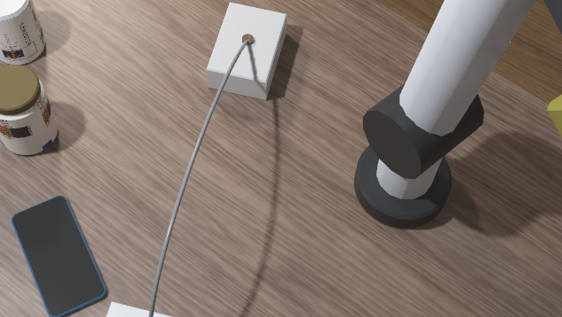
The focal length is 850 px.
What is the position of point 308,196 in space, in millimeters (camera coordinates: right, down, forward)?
(37, 50, 1134)

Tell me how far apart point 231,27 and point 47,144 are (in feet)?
0.996

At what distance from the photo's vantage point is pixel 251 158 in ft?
3.799

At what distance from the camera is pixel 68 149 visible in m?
1.155

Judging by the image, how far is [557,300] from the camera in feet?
3.526

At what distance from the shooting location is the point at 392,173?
1.056m

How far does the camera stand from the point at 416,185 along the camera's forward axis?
3.492 feet

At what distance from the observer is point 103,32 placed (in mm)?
1253

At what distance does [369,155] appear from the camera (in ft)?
3.698

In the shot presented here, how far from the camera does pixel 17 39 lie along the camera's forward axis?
45.93 inches

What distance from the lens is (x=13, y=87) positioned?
106.4cm

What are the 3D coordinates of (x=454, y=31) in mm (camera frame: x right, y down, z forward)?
(161, -118, 785)

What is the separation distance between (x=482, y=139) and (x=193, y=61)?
0.429m

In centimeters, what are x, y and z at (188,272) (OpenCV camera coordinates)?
(-11.7, 14.4, 107.5)
